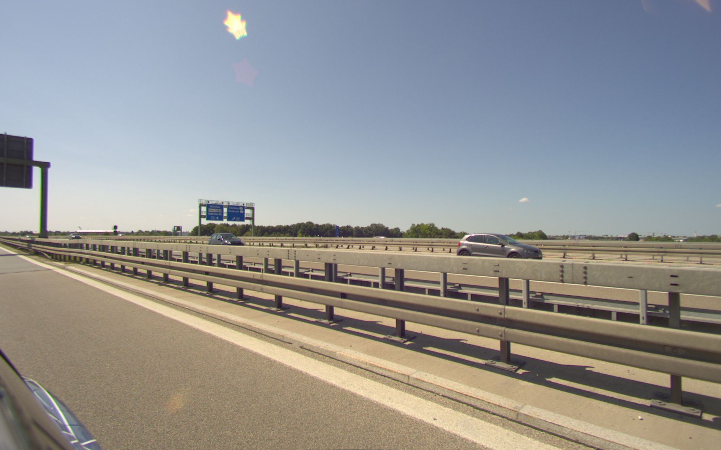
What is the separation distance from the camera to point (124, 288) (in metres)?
9.63

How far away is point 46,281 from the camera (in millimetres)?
11935

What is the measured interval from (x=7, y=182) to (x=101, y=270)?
24333 mm

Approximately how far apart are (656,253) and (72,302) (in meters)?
21.4

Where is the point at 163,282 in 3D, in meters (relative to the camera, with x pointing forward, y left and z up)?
(10.15, 5.18, -1.54)

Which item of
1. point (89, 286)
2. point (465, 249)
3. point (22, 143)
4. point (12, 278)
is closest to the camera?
point (89, 286)

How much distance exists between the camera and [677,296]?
2.86m

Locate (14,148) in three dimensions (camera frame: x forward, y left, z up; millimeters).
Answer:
(30177, 27393, 5880)

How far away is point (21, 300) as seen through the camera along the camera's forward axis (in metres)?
8.51

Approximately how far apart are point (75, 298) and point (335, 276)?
6065 mm

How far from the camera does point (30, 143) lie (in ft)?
101

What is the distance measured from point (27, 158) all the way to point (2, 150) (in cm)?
156

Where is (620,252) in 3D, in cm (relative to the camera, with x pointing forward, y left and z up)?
(1768, -1253, -131)

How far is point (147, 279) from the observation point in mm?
11079

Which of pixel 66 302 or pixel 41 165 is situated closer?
pixel 66 302

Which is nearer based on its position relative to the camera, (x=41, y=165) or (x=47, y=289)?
(x=47, y=289)

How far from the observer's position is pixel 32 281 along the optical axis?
11947mm

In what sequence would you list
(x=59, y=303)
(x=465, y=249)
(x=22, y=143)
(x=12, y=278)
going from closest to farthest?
(x=59, y=303) < (x=12, y=278) < (x=465, y=249) < (x=22, y=143)

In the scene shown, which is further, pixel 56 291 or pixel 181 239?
pixel 181 239

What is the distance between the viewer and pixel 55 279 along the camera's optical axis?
12.5 m

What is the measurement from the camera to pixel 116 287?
10.1 m

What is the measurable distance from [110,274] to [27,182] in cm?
2615

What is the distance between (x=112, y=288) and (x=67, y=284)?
7.99ft
